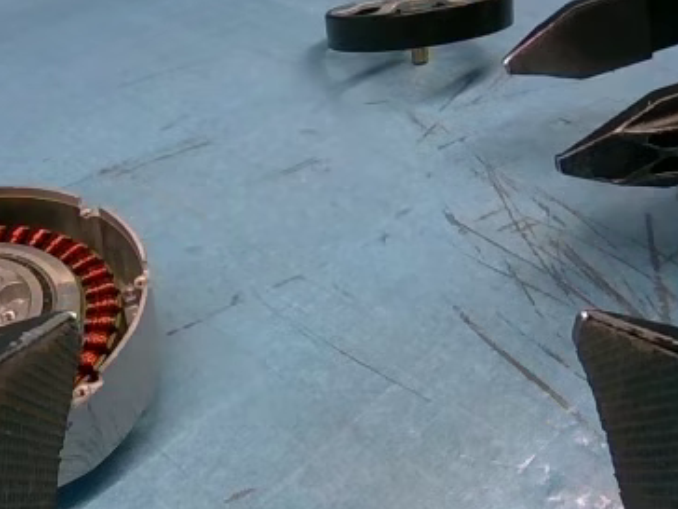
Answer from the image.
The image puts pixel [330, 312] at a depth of 22.1 centimeters.
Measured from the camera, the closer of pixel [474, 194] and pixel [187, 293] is pixel [187, 293].
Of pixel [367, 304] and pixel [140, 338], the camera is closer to pixel [140, 338].
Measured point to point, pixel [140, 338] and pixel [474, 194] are 14.0 centimeters apart.
